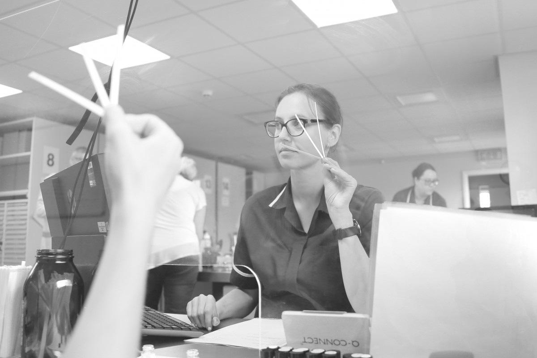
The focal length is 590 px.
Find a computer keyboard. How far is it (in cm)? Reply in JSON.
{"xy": [166, 325], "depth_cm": 136.1}
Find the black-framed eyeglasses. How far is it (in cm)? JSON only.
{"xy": [289, 125], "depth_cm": 149.8}
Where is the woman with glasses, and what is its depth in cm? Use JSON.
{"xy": [300, 223], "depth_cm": 150.8}
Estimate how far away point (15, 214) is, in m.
1.85
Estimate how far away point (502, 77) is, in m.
1.42
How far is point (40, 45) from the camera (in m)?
1.72
